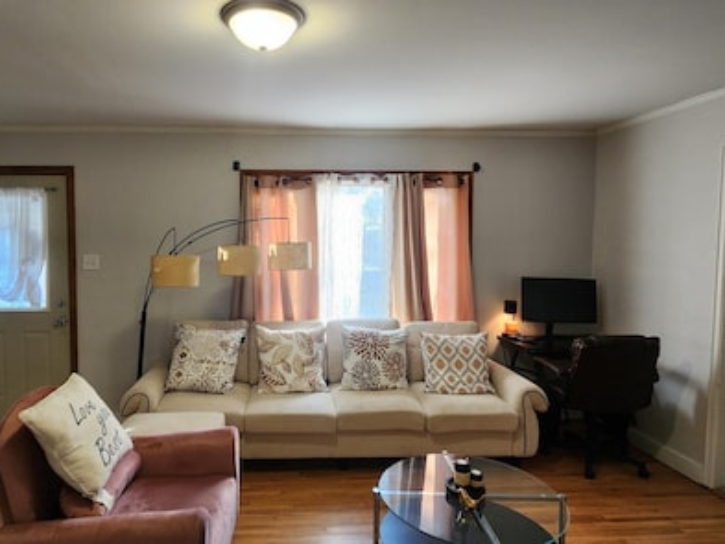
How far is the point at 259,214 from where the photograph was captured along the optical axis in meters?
3.87

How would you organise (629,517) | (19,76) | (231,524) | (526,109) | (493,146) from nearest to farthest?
(231,524)
(19,76)
(629,517)
(526,109)
(493,146)

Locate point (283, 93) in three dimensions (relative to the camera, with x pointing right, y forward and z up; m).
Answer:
(-0.48, 2.92, 1.05)

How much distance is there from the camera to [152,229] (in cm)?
376

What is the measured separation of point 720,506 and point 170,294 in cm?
372

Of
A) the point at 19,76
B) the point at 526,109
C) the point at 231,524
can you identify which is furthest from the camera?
the point at 526,109

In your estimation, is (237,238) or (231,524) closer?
(231,524)

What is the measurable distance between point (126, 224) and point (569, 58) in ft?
10.1

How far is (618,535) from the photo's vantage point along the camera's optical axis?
2.74m

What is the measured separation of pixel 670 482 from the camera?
3.38m

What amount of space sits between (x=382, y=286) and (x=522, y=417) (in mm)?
1388

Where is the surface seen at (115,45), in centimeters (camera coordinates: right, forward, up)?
(-109, 210, 100)

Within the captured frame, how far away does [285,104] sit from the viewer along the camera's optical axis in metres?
3.16

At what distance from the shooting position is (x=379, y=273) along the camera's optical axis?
408 centimetres

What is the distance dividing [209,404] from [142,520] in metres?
1.55

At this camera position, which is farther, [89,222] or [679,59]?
[89,222]

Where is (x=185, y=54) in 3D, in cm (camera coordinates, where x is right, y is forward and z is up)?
(-82, 224, 100)

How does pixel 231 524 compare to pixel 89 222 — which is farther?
pixel 89 222

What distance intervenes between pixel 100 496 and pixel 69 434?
0.25m

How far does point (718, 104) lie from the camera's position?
322 centimetres

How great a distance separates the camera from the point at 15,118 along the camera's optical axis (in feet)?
10.8

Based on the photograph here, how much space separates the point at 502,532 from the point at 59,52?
2.83m

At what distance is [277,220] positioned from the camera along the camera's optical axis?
3.88 meters
